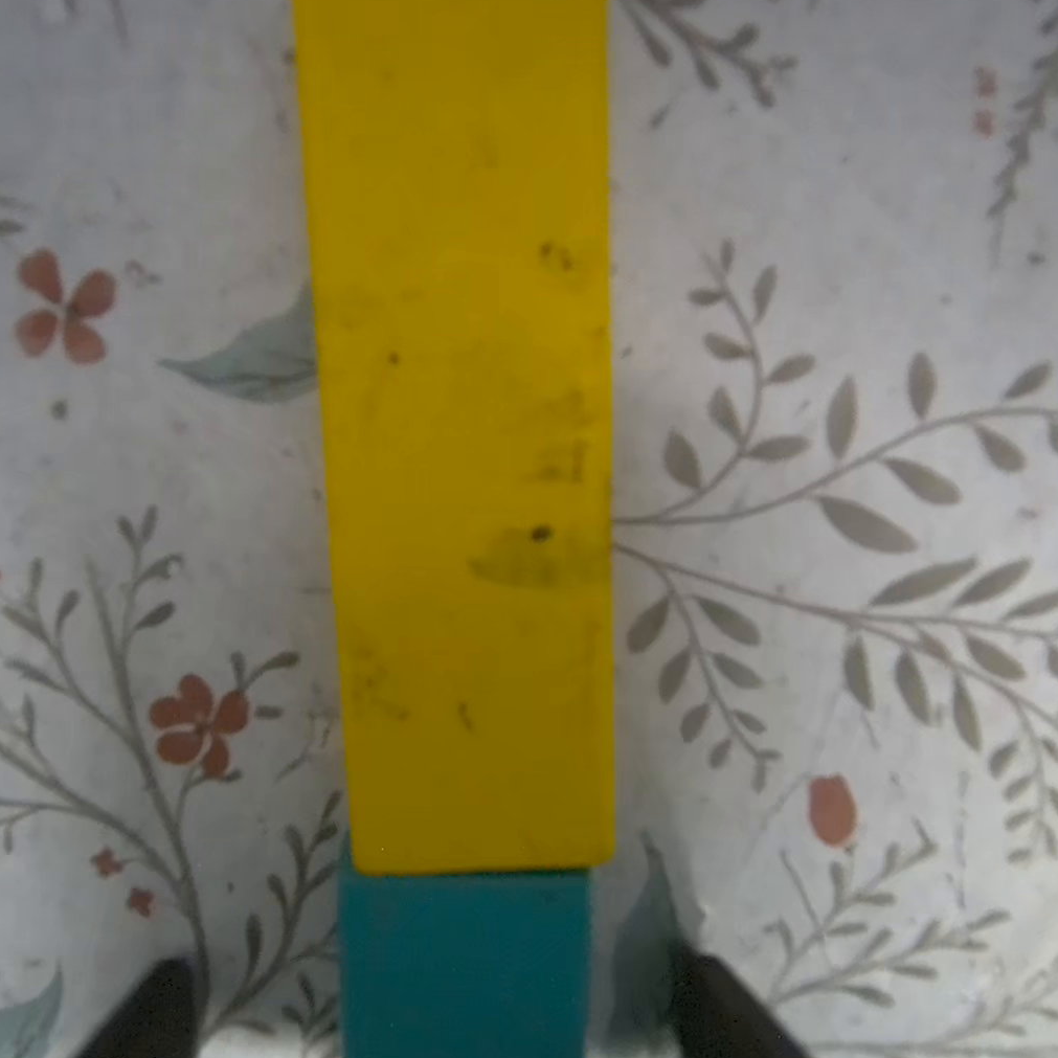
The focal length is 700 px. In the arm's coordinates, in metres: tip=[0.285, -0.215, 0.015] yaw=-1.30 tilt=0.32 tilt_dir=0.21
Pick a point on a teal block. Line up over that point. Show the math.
Teal block: pixel (462, 1045)
Going straight down, the gripper lands at: (432, 993)
Gap right in the image ≈ 0.003 m
Gap up in the image ≈ 0.004 m
Image right, in the arm's axes = (cos(yaw), sin(yaw)) = (cos(-1.30), sin(-1.30)) = (0.267, -0.964)
Image up, in the arm's axes = (-sin(yaw), cos(yaw)) = (0.964, 0.267)
Move = gap right × image right + gap up × image up = 0.003 × (0.267, -0.964) + 0.004 × (0.964, 0.267) = (0.005, -0.002) m
Goal = tip + move = (0.285, -0.215) + (0.005, -0.002) = (0.290, -0.217) m
Distance to move = √(0.005² + (-0.002)²) = 0.005 m
Lined up before moving (within 0.02 m)? 0.005 < 0.02, so yes
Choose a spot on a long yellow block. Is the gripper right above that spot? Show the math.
Long yellow block: pixel (462, 402)
Going straight down, the gripper lands at: (432, 993)
Gap right in the image ≈ 0.003 m
Gap up in the image ≈ 0.072 m
Image right, in the arm's axes = (cos(yaw), sin(yaw)) = (cos(-1.30), sin(-1.30)) = (0.267, -0.964)
Image up, in the arm's axes = (-sin(yaw), cos(yaw)) = (0.964, 0.267)
Move = gap right × image right + gap up × image up = 0.003 × (0.267, -0.964) + 0.072 × (0.964, 0.267) = (0.070, 0.016) m
Goal = tip + move = (0.285, -0.215) + (0.070, 0.016) = (0.355, -0.199) m
Distance to move = √(0.070² + 0.016²) = 0.072 m
Lined up (within 0.02 m)? 0.072 ≥ 0.02, so no
